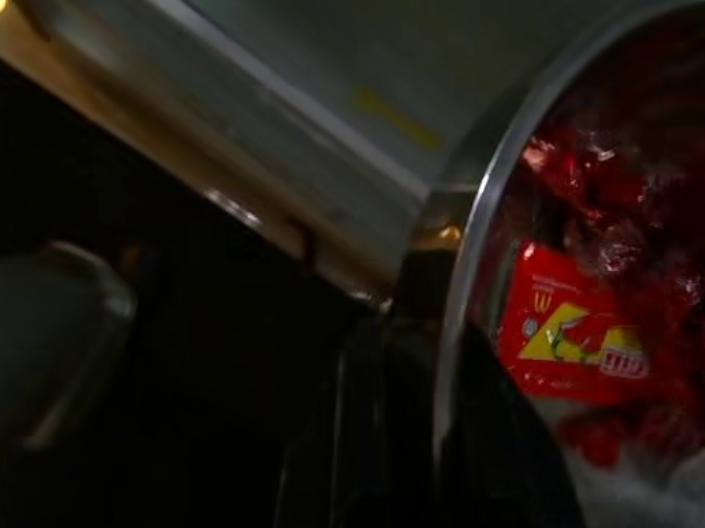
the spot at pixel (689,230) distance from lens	16.7cm
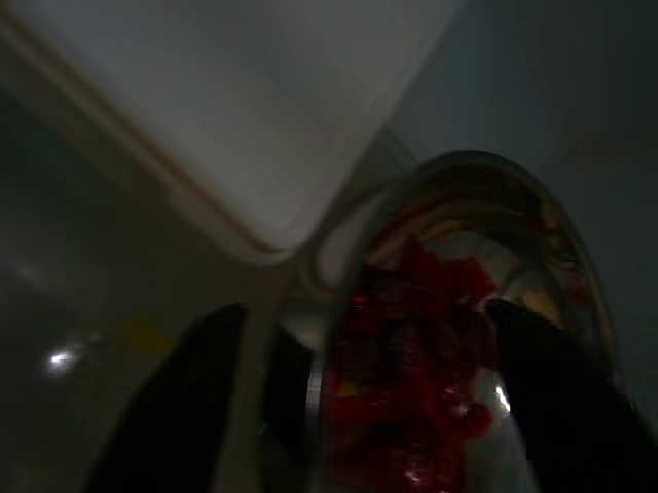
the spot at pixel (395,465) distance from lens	16.0cm
